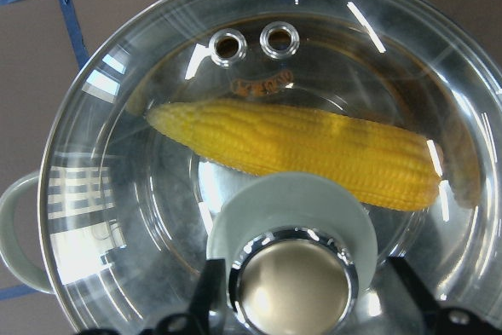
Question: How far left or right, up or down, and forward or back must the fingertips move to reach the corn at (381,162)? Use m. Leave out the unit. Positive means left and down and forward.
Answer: [-0.048, -0.035, 0.067]

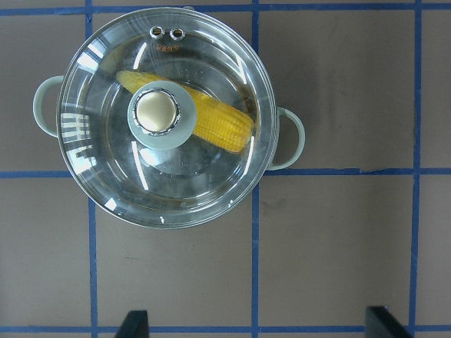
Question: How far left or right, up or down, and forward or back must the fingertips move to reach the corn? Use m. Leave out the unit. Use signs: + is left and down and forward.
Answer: [0.018, -0.103, 0.275]

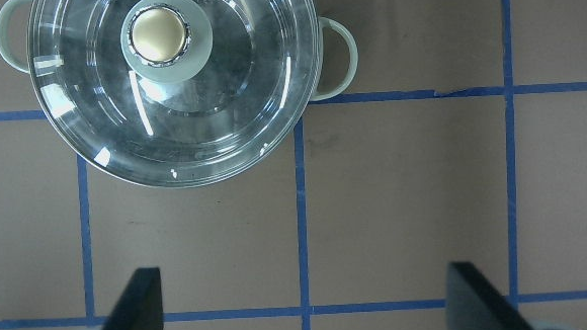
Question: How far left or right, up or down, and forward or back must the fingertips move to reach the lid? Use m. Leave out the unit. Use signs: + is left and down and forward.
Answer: [0.074, -0.085, 0.173]

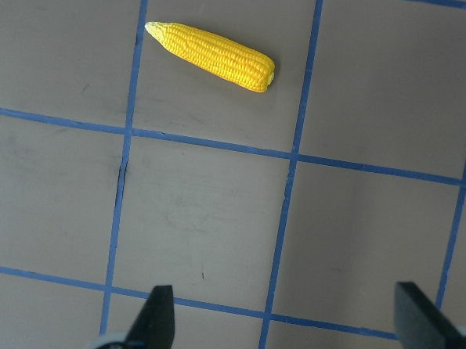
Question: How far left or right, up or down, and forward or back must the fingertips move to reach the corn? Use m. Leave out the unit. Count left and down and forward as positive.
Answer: [0.038, -0.153, 0.313]

